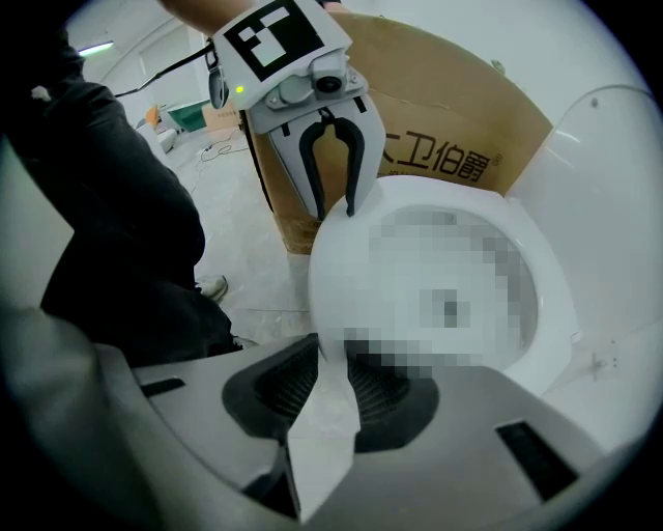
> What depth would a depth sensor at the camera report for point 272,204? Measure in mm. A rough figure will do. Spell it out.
Three hundred ninety-three millimetres.
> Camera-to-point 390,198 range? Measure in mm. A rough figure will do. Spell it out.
One hundred seventy-one millimetres.
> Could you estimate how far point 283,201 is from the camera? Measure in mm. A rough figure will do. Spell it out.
Three hundred eighty millimetres.
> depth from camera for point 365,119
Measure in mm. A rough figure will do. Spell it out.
One hundred eight millimetres.
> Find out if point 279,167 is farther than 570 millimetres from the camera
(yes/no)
No.
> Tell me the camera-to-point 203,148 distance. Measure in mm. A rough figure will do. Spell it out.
One thousand two hundred thirty millimetres.
